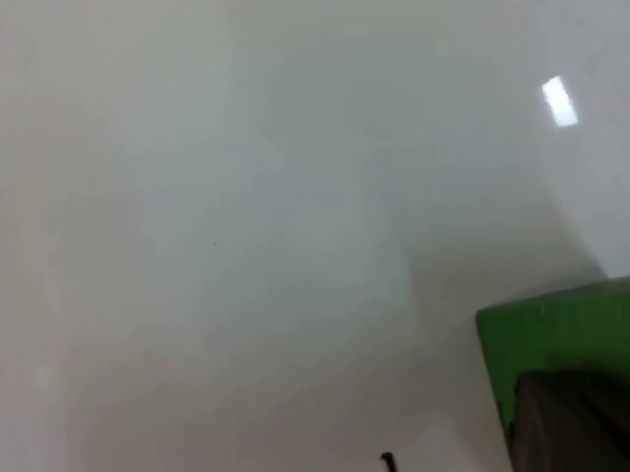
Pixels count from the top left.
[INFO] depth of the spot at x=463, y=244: 160 millimeters
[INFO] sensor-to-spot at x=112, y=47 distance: 134 millimeters
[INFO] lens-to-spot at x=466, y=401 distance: 151 millimeters
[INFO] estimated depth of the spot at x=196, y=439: 125 millimeters
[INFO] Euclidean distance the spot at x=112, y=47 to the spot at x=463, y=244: 98 millimeters
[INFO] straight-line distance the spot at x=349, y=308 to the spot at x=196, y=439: 45 millimeters
